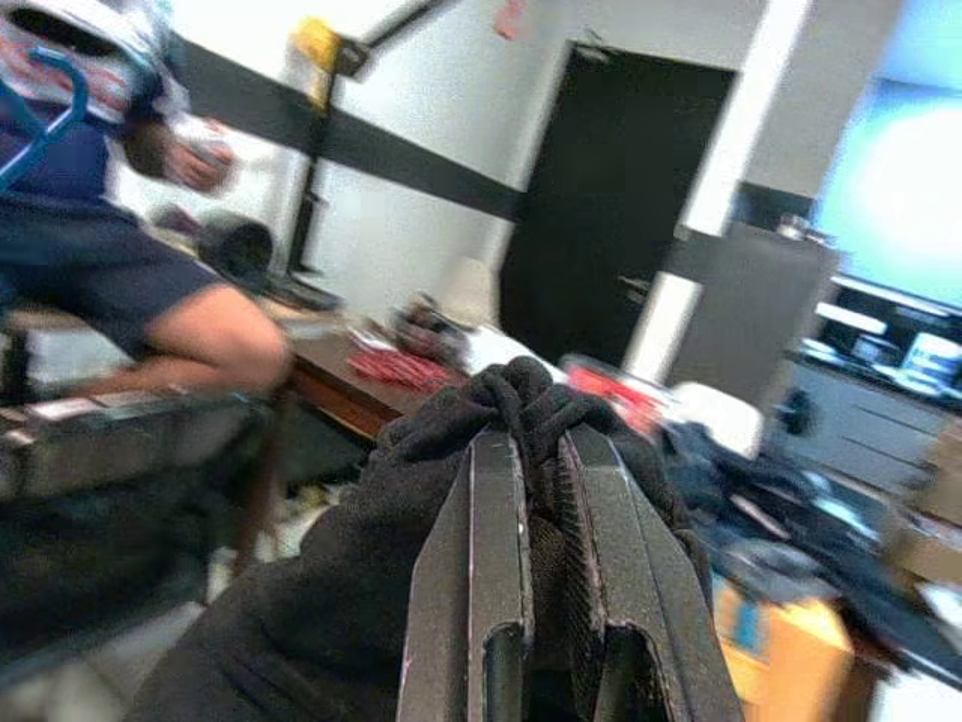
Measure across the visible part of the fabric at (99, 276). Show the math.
True size ≈ 17.2 cm
Endpoints: (85, 320), (119, 216)
Size in pixels = √((119 − 85)² + (320 − 216)²) = 109 px
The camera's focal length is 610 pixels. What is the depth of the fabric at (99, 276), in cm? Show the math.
Depth = focal length × true size ÷ size in pixels = 610 × 17.2 ÷ 109 = 96.3 cm
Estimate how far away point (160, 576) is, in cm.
91.9
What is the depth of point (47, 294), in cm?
93.7
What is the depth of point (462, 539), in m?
0.075
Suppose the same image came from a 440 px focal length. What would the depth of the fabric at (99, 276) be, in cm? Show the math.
Depth = focal length × true size ÷ size in pixels = 440 × 17.2 ÷ 109 = 69.4 cm
